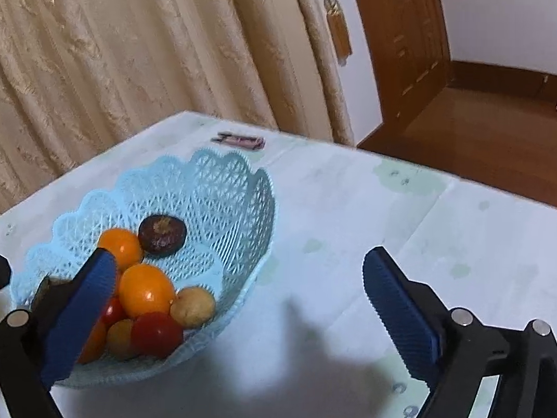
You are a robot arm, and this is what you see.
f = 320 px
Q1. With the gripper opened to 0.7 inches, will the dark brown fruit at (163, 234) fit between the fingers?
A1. no

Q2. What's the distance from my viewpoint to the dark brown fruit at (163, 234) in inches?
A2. approximately 9.5 inches

